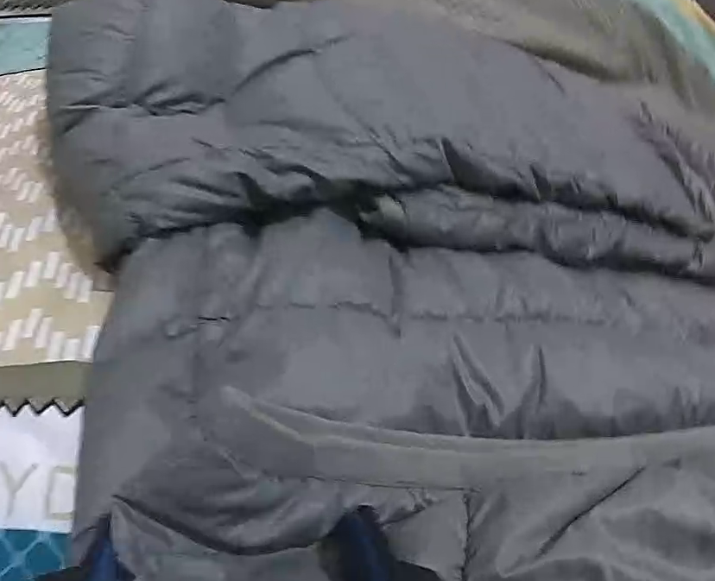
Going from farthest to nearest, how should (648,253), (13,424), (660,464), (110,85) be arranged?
(648,253)
(110,85)
(660,464)
(13,424)

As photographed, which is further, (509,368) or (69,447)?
(509,368)

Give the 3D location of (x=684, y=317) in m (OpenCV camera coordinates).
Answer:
(0.190, 0.005, 0.265)

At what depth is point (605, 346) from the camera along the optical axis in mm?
216

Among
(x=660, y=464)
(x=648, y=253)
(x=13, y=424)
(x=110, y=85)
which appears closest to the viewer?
(x=13, y=424)

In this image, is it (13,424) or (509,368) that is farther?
(509,368)

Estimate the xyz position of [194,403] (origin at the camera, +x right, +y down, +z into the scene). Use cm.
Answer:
(-4.7, 3.3, 14.7)

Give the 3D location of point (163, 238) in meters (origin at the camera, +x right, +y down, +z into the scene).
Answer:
(-0.066, -0.019, 0.177)

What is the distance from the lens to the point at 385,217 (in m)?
0.213

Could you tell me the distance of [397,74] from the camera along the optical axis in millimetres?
276

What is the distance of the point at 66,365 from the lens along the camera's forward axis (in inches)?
6.60

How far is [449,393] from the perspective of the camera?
180mm

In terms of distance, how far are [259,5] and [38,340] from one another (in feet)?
1.207

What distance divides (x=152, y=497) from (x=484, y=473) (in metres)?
0.101

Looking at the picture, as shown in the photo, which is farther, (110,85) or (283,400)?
(110,85)

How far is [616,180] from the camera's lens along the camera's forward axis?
273mm

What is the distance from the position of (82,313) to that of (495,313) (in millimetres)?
161

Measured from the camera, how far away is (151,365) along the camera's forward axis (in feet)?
0.492

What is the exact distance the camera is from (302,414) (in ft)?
0.501

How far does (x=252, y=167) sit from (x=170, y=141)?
0.035 metres

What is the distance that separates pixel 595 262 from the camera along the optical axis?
25.7 centimetres

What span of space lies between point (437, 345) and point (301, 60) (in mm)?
168

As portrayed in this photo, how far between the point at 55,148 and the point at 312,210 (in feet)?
0.407
